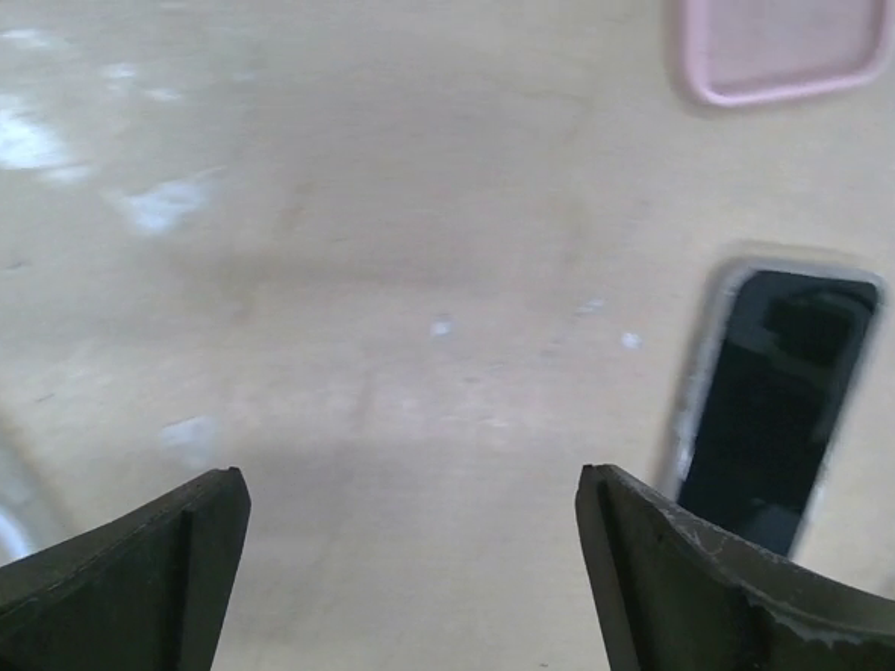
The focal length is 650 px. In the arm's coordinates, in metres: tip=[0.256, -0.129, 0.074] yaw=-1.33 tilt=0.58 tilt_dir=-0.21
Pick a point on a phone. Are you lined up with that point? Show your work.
Phone: at (789, 333)
Spot straight below the gripper: (366, 386)
Error right in the image: about 0.156 m
Error up in the image: about 0.009 m
Image right, in the arm's axes = (cos(yaw), sin(yaw)) = (cos(-1.33), sin(-1.33)) = (0.238, -0.971)
Image up, in the arm's axes = (-sin(yaw), cos(yaw)) = (0.971, 0.238)
Move = error right * image right + error up * image up = 0.156 * (0.238, -0.971) + 0.009 * (0.971, 0.238) = (0.046, -0.149) m
Goal = tip + move = (0.256, -0.129) + (0.046, -0.149) = (0.302, -0.278) m
Distance to move = sqrt(0.046^2 + (-0.149)^2) = 0.156 m
Lined up (within 0.02 m)? 0.156 >= 0.02, so no
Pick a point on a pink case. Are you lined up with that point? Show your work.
Pink case: at (771, 49)
Spot straight below the gripper: (366, 386)
Error right in the image: about 0.134 m
Error up in the image: about 0.104 m
Image right, in the arm's axes = (cos(yaw), sin(yaw)) = (cos(-1.33), sin(-1.33)) = (0.238, -0.971)
Image up, in the arm's axes = (-sin(yaw), cos(yaw)) = (0.971, 0.238)
Move = error right * image right + error up * image up = 0.134 * (0.238, -0.971) + 0.104 * (0.971, 0.238) = (0.133, -0.105) m
Goal = tip + move = (0.256, -0.129) + (0.133, -0.105) = (0.389, -0.234) m
Distance to move = sqrt(0.133^2 + (-0.105)^2) = 0.169 m
Lined up (within 0.02 m)? 0.169 >= 0.02, so no
